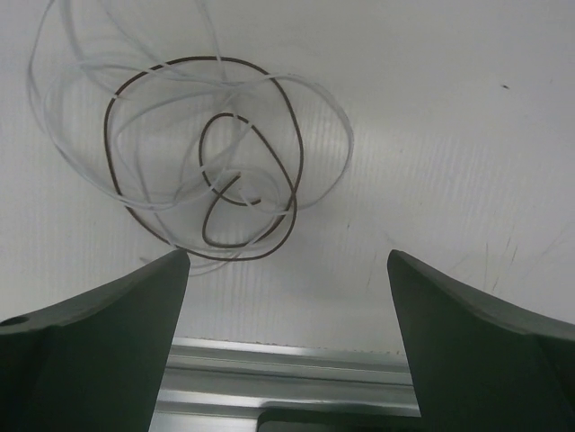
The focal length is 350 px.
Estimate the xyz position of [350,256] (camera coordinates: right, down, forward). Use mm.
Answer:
(37, 26, 225)

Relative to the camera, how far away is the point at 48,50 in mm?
191

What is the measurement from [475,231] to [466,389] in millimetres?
163

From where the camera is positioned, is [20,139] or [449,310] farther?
[20,139]

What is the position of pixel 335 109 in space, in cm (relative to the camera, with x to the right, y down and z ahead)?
(2.5, -6.1, 20.7)

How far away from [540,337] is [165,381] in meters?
0.236

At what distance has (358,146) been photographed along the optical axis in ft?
0.695

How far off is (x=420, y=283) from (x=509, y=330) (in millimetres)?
46

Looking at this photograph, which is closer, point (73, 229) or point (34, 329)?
point (34, 329)

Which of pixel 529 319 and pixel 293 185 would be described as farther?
pixel 293 185

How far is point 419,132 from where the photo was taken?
0.213 m

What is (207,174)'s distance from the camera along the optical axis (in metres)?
0.209

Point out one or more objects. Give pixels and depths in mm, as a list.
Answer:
- metal rail (287,378): 248 mm

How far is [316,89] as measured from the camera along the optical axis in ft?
0.670

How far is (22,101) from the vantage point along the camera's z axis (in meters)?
0.194

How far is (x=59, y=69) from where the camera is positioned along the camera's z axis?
0.193m

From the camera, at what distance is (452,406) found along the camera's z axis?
94mm

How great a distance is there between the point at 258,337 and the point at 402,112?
0.554ft
